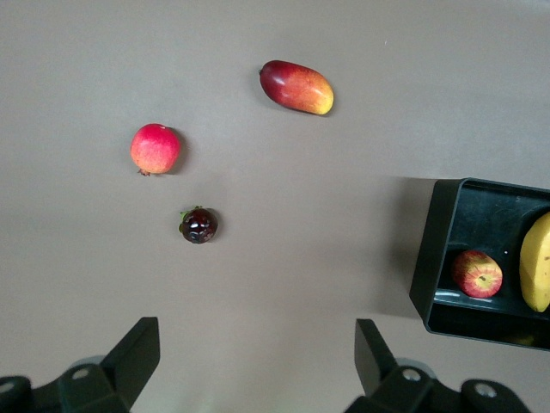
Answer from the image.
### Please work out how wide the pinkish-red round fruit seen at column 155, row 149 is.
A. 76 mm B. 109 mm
A.

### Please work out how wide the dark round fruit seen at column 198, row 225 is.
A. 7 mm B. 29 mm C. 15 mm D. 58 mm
D.

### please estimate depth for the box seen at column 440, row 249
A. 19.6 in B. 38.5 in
A.

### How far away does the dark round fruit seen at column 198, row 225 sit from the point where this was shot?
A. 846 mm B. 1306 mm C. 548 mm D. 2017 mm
C.

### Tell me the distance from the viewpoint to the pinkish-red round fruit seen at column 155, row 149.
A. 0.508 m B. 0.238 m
A.

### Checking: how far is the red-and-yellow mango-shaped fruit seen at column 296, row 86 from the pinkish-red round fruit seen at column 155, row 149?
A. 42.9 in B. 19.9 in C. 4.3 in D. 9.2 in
D.

